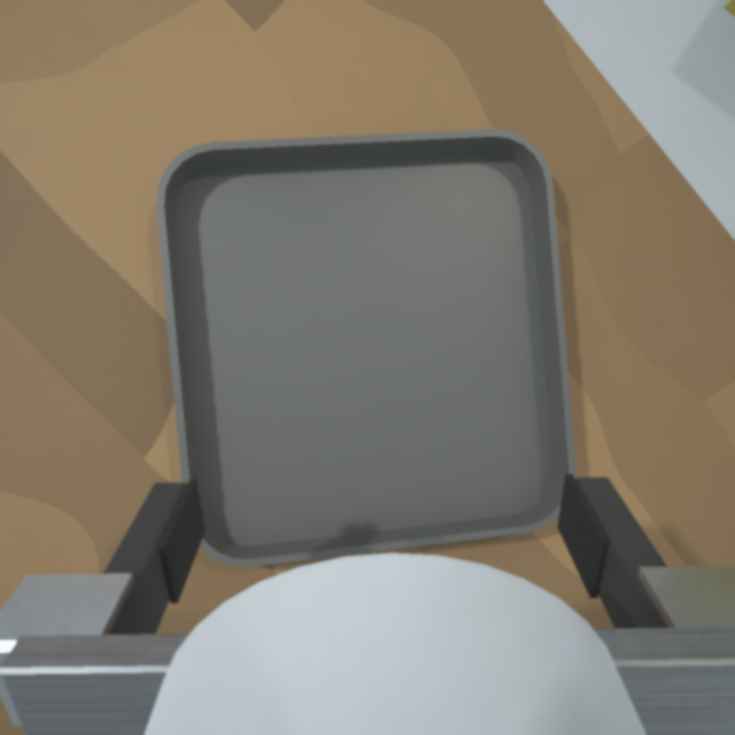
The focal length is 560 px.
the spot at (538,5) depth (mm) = 197
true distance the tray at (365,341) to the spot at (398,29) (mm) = 107
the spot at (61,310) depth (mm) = 182
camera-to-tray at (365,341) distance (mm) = 189
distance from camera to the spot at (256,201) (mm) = 185
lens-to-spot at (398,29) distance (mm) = 192
